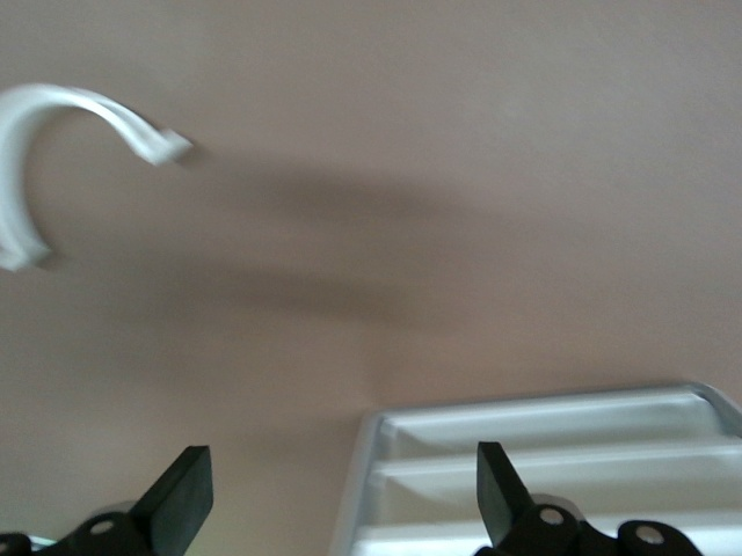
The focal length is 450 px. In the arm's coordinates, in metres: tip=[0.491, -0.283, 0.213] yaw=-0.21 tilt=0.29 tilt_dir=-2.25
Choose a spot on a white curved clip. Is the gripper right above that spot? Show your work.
White curved clip: pixel (27, 104)
Where the gripper would land: (395, 271)
Offset right in the image ≈ -0.286 m
Offset up in the image ≈ 0.131 m
Image right, in the arm's axes = (cos(yaw), sin(yaw)) = (cos(-0.21), sin(-0.21)) = (0.978, -0.208)
Image up, in the arm's axes = (-sin(yaw), cos(yaw)) = (0.208, 0.978)
Move = offset right × image right + offset up × image up = -0.286 × (0.978, -0.208) + 0.131 × (0.208, 0.978) = (-0.252, 0.188) m
New position = tip + move = (0.491, -0.283) + (-0.252, 0.188) = (0.239, -0.095) m
Distance to move = √((-0.252)² + 0.188²) = 0.314 m
Lined up (within 0.02 m)? 0.314 ≥ 0.02, so no
